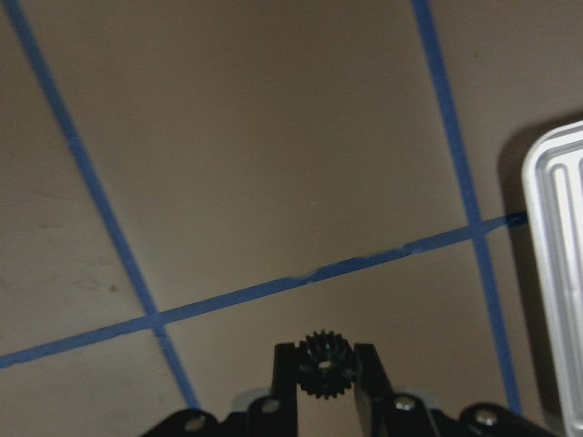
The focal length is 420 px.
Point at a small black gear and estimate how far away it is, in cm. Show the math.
Location: (324, 354)
Endpoints: (299, 364), (352, 364)
Apparent size = 352 - 299 = 53 px
Actual size: about 1.8 cm
Depth = focal length * actual size / apparent size = 420 * 1.8 / 53 = 14.3 cm
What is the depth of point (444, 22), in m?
0.258
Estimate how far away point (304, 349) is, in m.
0.148
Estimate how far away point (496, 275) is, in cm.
30.1
